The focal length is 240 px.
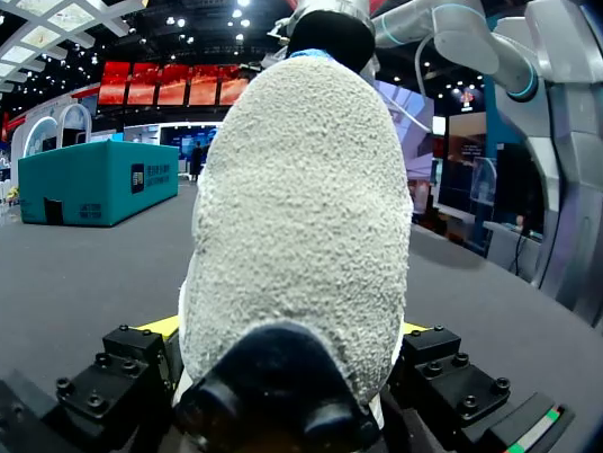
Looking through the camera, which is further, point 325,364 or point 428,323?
point 428,323

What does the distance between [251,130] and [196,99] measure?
6342 mm

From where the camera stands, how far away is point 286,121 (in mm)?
65

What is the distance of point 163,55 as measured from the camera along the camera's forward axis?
418.6 cm

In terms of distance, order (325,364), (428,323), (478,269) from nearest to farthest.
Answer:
(325,364)
(428,323)
(478,269)

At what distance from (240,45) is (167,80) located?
204.0 centimetres

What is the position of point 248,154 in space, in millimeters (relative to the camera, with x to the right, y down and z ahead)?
(-15, -21, 65)

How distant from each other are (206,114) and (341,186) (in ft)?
20.518

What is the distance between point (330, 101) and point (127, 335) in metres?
0.108

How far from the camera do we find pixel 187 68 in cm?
458.1

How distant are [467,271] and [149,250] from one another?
40.6 cm

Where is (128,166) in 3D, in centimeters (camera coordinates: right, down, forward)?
(-30.5, -11.0, 33.3)

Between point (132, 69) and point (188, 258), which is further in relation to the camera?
point (132, 69)

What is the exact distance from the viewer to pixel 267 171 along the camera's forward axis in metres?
0.064

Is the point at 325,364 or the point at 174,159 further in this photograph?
the point at 174,159

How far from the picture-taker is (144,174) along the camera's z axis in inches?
15.90

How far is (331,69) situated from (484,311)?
232 millimetres

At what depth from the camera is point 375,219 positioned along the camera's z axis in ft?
0.207

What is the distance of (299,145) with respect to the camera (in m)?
0.065

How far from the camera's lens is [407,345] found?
73mm

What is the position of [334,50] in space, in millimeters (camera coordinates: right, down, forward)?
(30, -148, 159)

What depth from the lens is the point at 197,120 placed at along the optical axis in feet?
16.748

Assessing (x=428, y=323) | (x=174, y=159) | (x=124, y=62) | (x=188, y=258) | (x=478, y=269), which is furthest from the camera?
(x=124, y=62)
